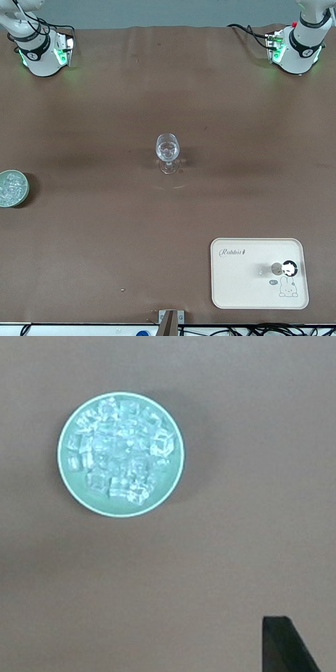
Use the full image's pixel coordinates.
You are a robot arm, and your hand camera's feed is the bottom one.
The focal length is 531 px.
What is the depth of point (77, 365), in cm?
60.8
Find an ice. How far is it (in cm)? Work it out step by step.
Pixel: (125, 450)
Edge pixels: (74, 428), (167, 470)
Size in pixels = √((167 − 74)² + (470 − 428)²) = 102 px
Physical size ≈ 11.2 cm
Depth = focal length × physical size / size in pixels = 531 × 11.2 / 102 = 58.3 cm
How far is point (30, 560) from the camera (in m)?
0.629
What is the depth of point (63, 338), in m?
0.605
